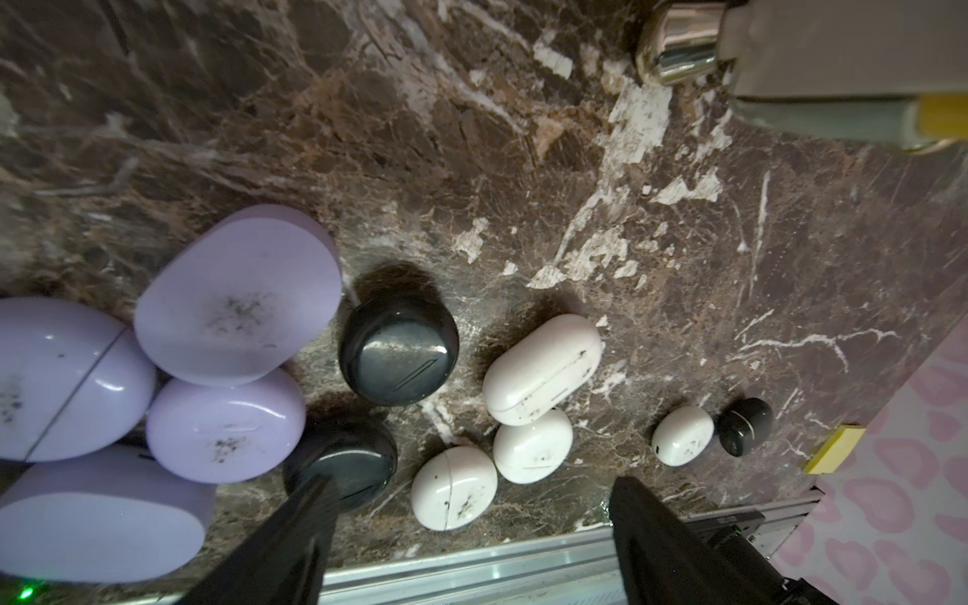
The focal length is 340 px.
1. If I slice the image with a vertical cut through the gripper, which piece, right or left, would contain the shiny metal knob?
right
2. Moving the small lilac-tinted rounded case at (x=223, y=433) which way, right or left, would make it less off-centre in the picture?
right
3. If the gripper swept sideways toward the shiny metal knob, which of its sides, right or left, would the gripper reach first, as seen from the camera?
left
